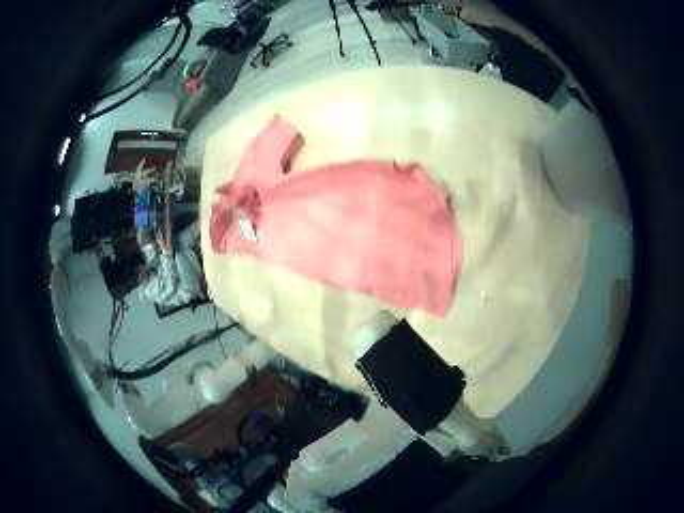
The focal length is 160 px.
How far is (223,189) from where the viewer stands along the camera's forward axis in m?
0.304

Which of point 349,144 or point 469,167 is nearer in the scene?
point 469,167

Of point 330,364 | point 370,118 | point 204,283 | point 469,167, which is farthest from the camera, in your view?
point 204,283

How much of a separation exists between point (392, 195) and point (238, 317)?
0.663 meters

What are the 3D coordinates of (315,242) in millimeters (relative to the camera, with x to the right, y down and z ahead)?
(-41, -19, 303)

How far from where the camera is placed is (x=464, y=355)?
220 mm

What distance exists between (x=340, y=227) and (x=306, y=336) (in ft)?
0.966

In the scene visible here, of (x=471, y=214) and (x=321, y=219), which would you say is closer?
(x=471, y=214)

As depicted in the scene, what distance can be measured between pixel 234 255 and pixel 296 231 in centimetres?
30.0

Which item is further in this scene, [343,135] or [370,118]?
[343,135]

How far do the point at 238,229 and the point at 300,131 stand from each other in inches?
11.41

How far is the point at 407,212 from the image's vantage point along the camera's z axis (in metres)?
0.225

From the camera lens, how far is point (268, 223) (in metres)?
0.338

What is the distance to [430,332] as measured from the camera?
24.7 cm

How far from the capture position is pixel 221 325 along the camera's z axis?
1.916 metres

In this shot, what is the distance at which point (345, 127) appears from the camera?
25.1 cm

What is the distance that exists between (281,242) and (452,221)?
31.5 cm

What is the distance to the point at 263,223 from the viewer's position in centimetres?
34.1

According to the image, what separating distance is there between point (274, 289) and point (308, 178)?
292mm

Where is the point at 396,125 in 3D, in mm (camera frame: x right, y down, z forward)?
(98, -211, 213)

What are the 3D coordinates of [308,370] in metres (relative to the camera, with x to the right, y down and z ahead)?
(-0.101, 0.424, 0.491)

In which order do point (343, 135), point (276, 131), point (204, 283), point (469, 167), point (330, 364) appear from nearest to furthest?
1. point (469, 167)
2. point (343, 135)
3. point (276, 131)
4. point (330, 364)
5. point (204, 283)

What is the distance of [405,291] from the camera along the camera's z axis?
24.7 centimetres
